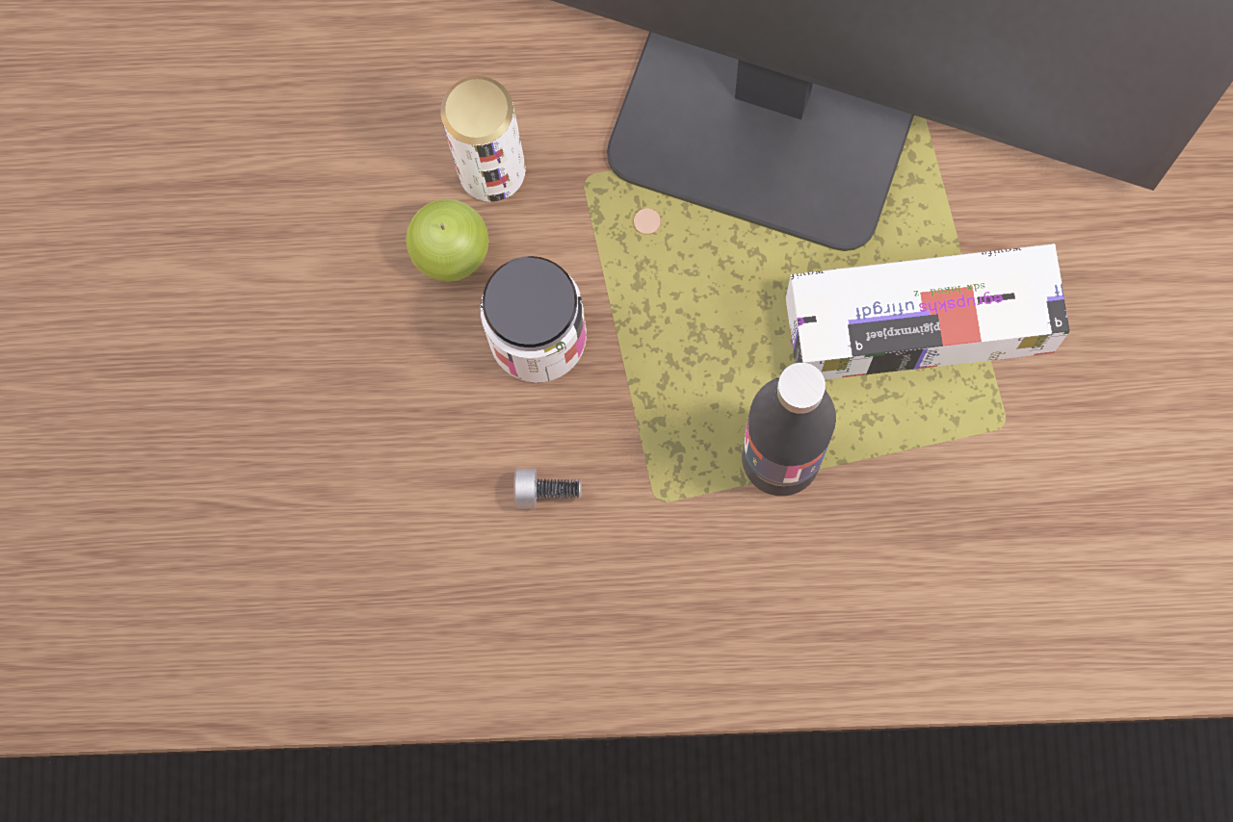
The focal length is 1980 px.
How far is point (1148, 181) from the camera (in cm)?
141.3
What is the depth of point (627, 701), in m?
1.462
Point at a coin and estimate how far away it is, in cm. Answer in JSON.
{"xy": [646, 220], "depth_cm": 154.3}
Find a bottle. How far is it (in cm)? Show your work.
Pixel: (788, 431)
Endpoints: (748, 414), (828, 443)
Apparent size = sqrt((828 - 748)**2 + (443 - 414)**2) = 85 px
Real size ~ 5.8 cm
Distance from the camera = focal length * real size / apparent size = 1980 * 5.8 / 85 = 135.1 cm
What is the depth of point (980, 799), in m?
2.157
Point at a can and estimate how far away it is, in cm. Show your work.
Pixel: (484, 138)
Endpoints: (450, 147), (518, 130)
Apparent size = sqrt((518 - 450)**2 + (147 - 130)**2) = 70 px
Real size ~ 5.1 cm
Distance from the camera = focal length * real size / apparent size = 1980 * 5.1 / 70 = 144.3 cm
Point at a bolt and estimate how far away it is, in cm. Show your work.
Pixel: (540, 488)
Endpoints: (513, 488), (580, 488)
Apparent size = 580 - 513 = 67 px
Real size ~ 5.0 cm
Distance from the camera = focal length * real size / apparent size = 1980 * 5.0 / 67 = 147.8 cm
